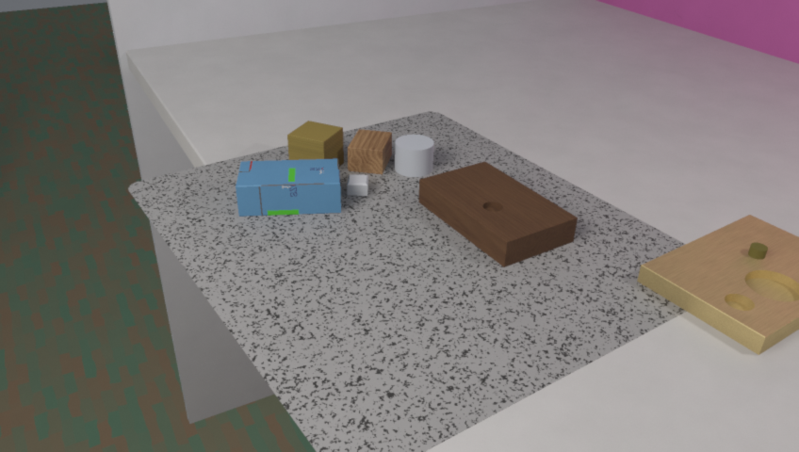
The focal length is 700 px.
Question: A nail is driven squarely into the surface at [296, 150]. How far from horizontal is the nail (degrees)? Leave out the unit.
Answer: 0

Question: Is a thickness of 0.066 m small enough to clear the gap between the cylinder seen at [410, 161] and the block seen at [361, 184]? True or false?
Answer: false

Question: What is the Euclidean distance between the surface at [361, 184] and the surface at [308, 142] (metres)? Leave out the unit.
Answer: 0.072

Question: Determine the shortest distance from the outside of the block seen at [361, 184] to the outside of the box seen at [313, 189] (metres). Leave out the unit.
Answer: 0.007

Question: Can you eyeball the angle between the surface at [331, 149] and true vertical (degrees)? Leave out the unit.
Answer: 0

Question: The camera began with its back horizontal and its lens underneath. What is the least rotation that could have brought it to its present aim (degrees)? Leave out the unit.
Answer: 59

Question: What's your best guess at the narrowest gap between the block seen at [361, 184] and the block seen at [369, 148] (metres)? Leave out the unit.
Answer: 0.030

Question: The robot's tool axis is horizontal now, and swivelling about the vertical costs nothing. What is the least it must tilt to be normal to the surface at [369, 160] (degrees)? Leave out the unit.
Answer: 0

